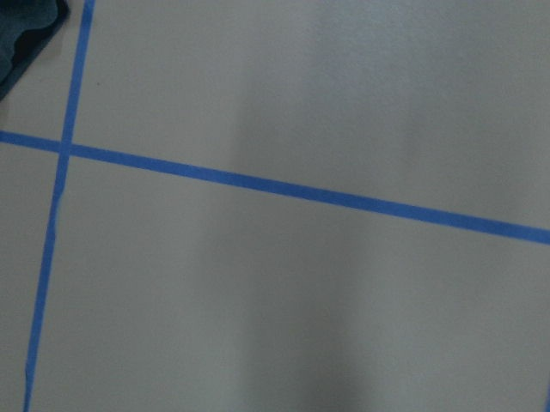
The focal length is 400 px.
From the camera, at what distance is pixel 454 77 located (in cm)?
28.7

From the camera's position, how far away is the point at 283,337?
1.021 ft

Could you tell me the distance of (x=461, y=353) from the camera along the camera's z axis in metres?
0.289

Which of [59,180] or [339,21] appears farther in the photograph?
[59,180]

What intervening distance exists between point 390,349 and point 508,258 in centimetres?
10.7

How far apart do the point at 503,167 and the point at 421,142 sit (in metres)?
0.059

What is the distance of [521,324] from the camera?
0.282 m

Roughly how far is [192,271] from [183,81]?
15.4cm

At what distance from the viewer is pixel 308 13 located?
0.304m

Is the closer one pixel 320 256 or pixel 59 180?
pixel 320 256

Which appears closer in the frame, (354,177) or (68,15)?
(354,177)

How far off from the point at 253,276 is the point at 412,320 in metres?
0.124

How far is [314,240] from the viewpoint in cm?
30.6

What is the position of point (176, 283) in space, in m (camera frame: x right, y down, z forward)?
(-0.081, 0.065, 0.325)

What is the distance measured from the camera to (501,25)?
28.1 centimetres

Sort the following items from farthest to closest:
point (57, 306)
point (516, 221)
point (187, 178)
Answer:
point (57, 306)
point (187, 178)
point (516, 221)

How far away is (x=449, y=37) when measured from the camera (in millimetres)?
287

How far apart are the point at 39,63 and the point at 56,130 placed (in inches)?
2.37

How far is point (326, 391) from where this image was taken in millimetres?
306

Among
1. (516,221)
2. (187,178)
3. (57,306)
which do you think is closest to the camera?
(516,221)

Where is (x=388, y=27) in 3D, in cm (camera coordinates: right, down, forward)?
(8.3, -13.2, 29.4)

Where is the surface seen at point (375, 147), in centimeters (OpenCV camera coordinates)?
(7.5, -4.3, 29.7)

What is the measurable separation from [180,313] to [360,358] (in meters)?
0.146
